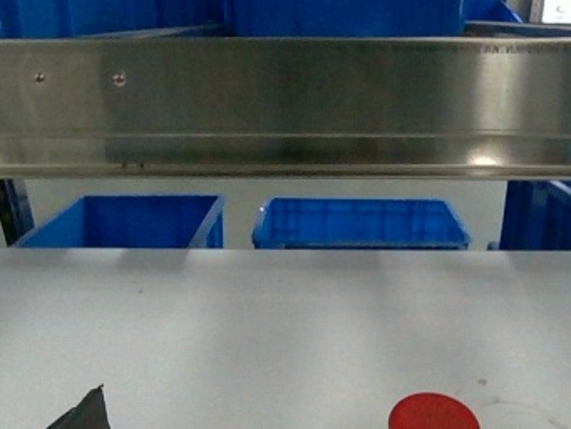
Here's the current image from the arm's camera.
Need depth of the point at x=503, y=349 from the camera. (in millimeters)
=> 446 millimeters
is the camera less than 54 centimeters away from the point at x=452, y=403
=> yep
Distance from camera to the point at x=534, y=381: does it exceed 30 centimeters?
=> yep
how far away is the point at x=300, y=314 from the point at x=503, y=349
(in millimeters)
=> 146 millimeters
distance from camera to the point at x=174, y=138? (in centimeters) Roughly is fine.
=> 51 centimeters
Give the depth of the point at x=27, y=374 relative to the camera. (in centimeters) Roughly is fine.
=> 44 centimeters
